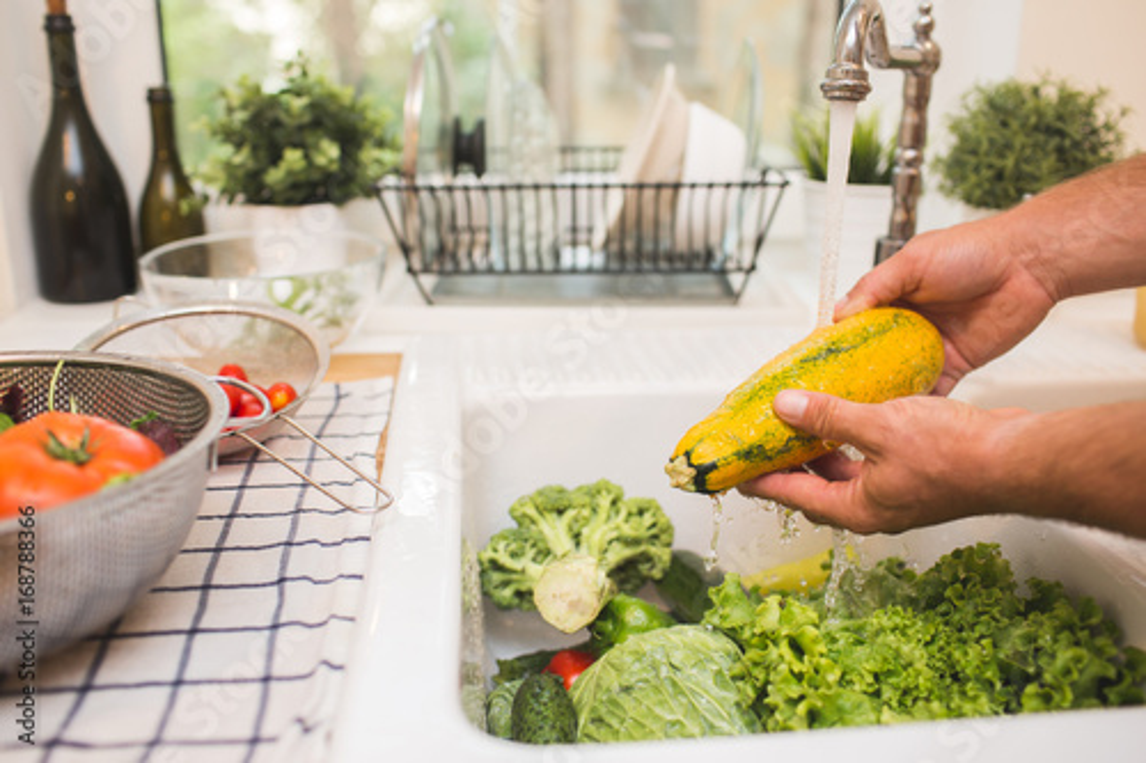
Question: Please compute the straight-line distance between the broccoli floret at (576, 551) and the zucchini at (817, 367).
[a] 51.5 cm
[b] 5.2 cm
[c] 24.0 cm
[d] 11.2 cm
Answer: [c]

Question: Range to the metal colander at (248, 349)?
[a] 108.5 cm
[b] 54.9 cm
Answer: [a]

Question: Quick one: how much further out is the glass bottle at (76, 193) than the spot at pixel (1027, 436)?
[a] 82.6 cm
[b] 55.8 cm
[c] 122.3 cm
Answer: [b]

